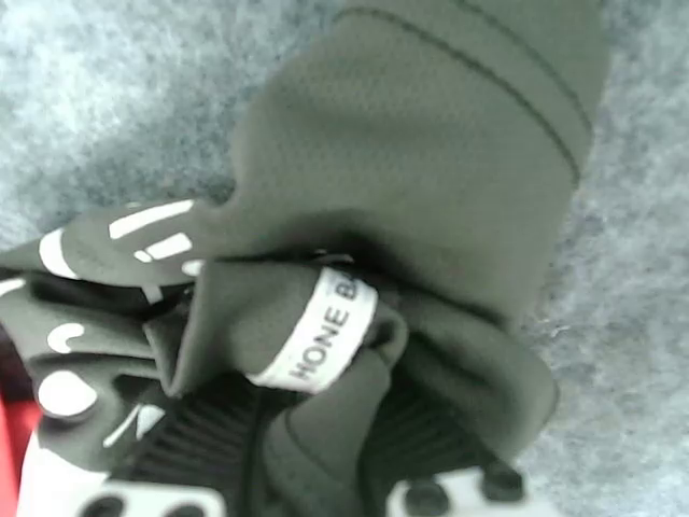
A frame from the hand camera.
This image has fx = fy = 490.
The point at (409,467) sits 0.08 metres from the camera.
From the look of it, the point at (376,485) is 0.08 metres from the camera.
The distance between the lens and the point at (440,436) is 0.09 metres.
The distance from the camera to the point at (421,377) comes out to 0.11 metres.
